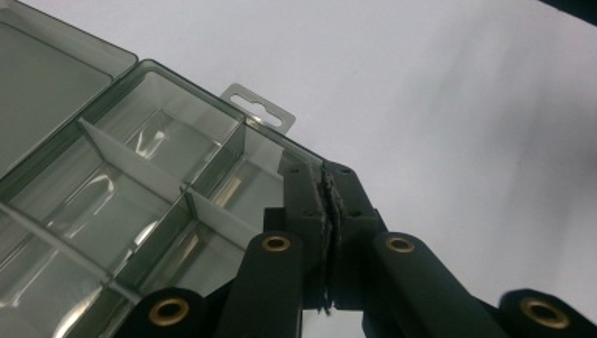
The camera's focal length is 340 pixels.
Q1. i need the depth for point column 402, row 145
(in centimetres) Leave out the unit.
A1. 23.8

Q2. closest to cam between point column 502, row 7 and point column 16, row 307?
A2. point column 16, row 307

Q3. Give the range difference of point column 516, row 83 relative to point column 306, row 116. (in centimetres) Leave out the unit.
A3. 5.4

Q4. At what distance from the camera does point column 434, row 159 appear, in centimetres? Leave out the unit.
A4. 23.7

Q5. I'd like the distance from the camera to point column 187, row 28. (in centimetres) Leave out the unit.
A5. 25.1

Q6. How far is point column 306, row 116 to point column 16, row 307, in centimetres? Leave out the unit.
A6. 18.9

